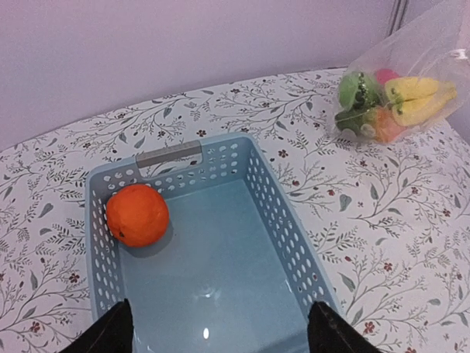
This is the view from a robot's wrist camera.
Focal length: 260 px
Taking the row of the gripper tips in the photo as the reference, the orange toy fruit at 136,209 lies above it.
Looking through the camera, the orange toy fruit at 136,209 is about 11 in away.
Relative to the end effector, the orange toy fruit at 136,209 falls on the left.
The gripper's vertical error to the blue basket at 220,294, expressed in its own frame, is 6 in down.
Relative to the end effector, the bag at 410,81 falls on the right.
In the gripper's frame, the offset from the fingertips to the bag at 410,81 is 10 in right, 4 in up and 10 in forward.
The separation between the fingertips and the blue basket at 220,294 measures 8 in.
